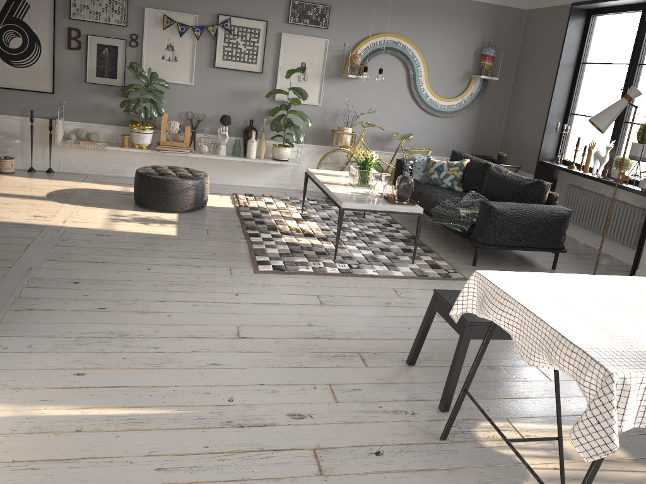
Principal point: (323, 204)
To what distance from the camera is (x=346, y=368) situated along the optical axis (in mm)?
2958

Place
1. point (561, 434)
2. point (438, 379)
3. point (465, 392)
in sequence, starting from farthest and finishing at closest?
point (438, 379), point (465, 392), point (561, 434)

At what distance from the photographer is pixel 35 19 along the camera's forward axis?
6.02 metres

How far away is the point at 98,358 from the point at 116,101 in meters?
4.37

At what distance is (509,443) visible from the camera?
6.81ft

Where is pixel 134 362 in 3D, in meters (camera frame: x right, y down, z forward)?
(-0.93, 0.78, 2.75)

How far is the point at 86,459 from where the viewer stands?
2072 millimetres

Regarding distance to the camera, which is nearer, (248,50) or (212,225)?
(212,225)

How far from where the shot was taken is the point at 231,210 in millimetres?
5782

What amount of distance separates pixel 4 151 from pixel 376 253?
412 centimetres

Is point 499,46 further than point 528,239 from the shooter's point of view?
Yes

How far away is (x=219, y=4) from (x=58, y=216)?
3.08 metres

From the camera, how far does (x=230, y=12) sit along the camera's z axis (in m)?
6.47

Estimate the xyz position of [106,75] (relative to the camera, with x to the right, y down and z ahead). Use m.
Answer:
(-2.45, -1.45, 6.32)

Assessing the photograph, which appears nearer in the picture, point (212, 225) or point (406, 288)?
point (406, 288)

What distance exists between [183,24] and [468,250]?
13.1 ft

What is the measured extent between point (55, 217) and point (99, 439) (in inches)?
122

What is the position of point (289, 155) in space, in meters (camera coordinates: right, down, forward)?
(-0.40, -0.59, 6.82)

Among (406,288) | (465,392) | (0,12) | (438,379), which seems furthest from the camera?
(0,12)

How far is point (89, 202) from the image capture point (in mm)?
5378

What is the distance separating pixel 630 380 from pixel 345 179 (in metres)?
4.00

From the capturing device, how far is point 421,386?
2.88m

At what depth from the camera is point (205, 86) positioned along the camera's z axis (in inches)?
260
